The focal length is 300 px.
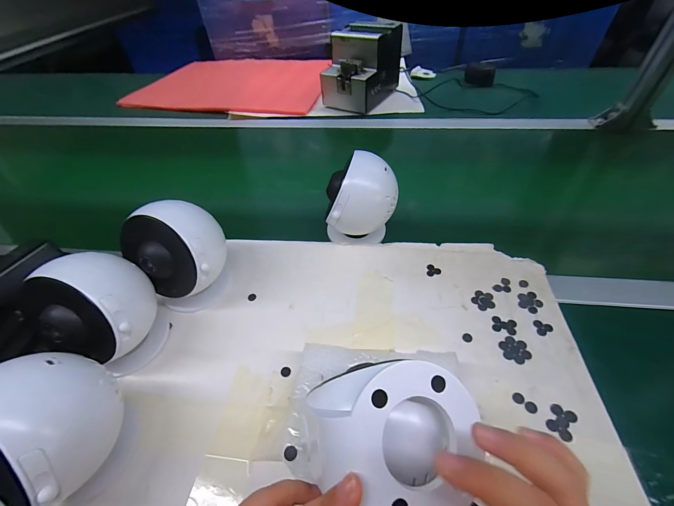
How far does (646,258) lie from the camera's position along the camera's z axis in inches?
56.45

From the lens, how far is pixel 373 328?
1.154ft

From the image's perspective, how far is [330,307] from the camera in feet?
1.210

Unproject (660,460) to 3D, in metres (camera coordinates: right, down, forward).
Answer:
(0.272, 0.175, 0.256)

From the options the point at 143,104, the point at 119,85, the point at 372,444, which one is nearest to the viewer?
the point at 372,444

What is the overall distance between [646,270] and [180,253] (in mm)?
1964

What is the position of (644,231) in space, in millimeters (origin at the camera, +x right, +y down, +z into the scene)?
(1421, -100, 1405)

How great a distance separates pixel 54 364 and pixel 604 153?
0.997 meters

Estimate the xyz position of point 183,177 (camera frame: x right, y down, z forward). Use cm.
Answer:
(-70.6, -34.8, 140.4)

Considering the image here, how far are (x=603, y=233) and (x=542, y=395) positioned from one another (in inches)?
68.72

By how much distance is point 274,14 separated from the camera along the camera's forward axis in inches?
37.72

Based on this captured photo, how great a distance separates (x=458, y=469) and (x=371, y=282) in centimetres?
25.5

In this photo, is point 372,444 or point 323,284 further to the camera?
point 323,284

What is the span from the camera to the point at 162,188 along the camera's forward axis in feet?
4.844

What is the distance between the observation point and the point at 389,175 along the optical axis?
14.78 inches

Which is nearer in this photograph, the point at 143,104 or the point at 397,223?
the point at 143,104

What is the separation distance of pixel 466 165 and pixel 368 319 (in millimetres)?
968

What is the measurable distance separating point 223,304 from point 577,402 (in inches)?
15.16

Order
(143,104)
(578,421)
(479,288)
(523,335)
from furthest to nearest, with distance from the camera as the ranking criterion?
(143,104) > (479,288) > (523,335) > (578,421)

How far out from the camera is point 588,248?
1.628 m

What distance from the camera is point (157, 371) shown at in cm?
32.1

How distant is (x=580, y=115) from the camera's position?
801mm

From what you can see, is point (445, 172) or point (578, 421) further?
point (445, 172)
